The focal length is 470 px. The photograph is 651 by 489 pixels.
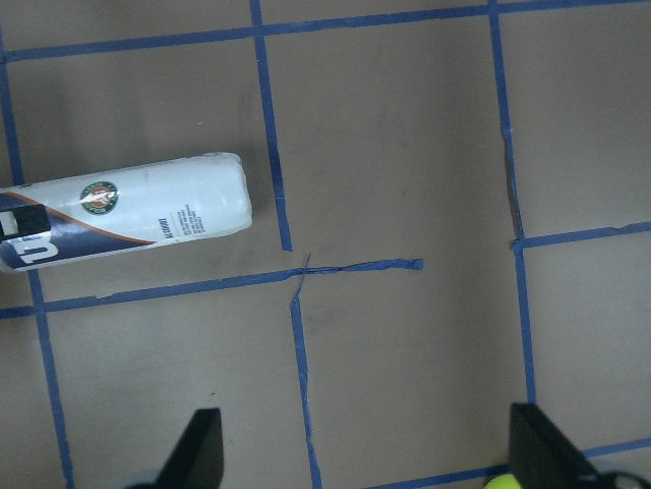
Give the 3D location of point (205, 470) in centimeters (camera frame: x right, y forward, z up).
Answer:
(-3.3, 12.7, -6.0)

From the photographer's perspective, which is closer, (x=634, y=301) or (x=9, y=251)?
(x=9, y=251)

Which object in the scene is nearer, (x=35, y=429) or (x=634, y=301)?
(x=35, y=429)

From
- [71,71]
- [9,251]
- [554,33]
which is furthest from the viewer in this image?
[554,33]

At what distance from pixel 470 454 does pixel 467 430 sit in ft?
0.091

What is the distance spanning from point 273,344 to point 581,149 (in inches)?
14.91

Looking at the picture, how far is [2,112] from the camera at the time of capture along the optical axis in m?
0.439

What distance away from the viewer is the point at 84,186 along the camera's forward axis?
0.384 m

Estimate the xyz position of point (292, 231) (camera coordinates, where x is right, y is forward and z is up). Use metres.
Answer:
(-0.034, 0.473, 0.014)

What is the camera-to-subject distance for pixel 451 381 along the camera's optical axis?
0.499 m

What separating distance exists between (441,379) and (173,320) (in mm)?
283

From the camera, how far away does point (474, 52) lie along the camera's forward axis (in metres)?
0.476

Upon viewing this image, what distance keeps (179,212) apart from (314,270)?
14.9 centimetres

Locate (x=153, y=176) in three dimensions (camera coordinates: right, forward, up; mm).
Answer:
(-143, 390, 57)

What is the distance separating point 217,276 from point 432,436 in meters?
0.283

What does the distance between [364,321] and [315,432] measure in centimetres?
12.6

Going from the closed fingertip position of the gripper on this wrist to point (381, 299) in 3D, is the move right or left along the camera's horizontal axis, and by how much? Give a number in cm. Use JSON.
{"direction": "right", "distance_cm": 4.5}

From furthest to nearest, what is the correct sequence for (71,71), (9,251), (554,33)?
(554,33) → (71,71) → (9,251)

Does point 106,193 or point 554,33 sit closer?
point 106,193

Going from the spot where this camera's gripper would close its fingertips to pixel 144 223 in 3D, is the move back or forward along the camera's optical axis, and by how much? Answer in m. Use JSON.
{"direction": "forward", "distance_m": 0.230}

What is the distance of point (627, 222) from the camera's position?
50.3 centimetres

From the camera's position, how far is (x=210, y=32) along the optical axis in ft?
1.482

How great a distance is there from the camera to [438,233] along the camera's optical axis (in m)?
0.486

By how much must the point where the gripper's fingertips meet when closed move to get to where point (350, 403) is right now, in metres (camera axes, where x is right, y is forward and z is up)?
(0.012, 0.331, -0.106)

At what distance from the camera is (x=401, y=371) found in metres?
0.493

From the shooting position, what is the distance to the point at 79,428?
0.468m

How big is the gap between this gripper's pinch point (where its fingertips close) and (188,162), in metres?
0.301
